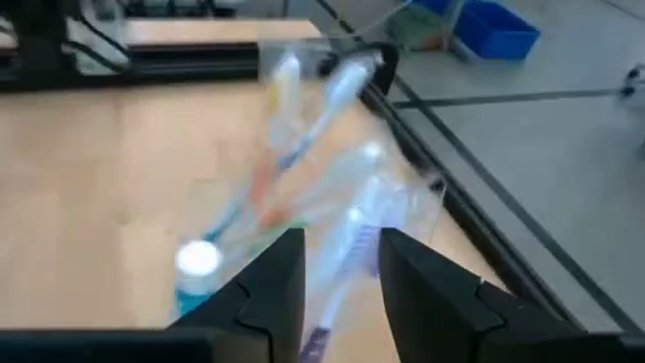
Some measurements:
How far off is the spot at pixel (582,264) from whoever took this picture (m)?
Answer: 1.59 metres
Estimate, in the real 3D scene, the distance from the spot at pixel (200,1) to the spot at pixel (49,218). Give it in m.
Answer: 1.83 metres
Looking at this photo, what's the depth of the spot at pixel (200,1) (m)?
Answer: 1.89 metres
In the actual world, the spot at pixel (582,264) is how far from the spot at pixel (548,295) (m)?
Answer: 1.50 metres
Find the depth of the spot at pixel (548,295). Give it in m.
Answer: 0.34 metres
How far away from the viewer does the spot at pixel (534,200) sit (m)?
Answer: 1.82 metres
